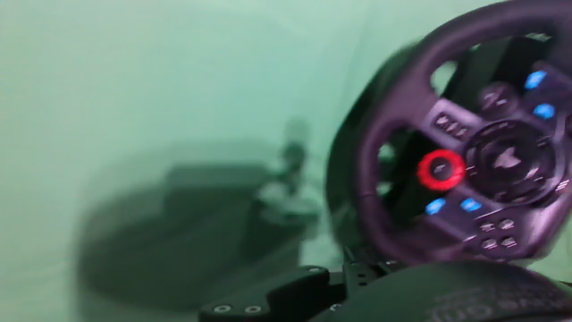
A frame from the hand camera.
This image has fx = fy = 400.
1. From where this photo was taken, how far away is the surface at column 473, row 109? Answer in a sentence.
The camera is 36.4 cm from the surface at column 473, row 109.
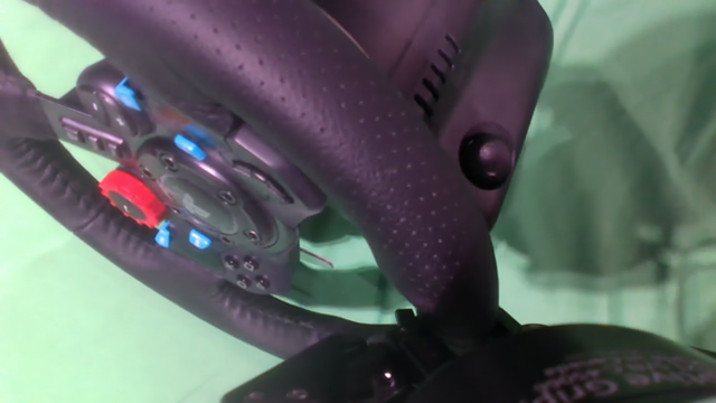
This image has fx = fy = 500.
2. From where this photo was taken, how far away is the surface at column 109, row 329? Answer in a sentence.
The camera is 42.1 cm from the surface at column 109, row 329.
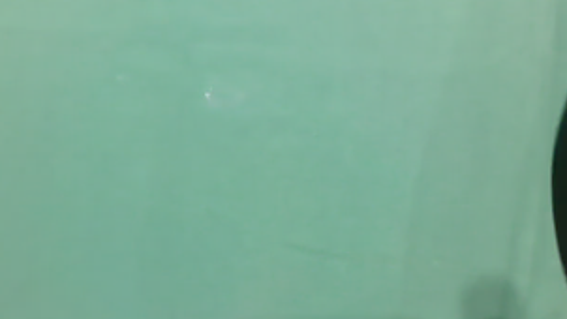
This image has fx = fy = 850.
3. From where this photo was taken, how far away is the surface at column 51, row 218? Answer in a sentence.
The camera is 41.7 cm from the surface at column 51, row 218.
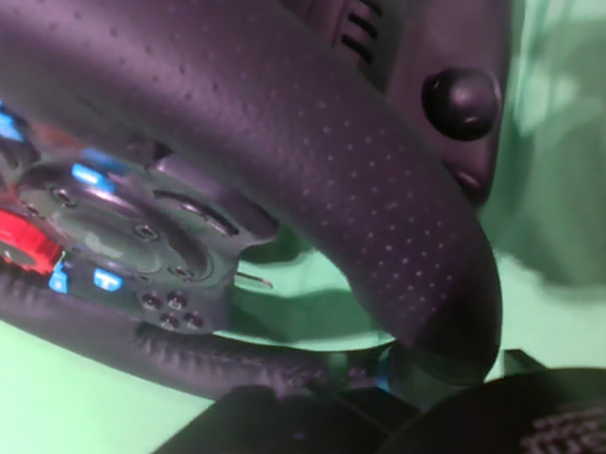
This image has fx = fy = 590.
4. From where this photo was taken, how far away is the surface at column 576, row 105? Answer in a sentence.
The camera is 34.8 cm from the surface at column 576, row 105.
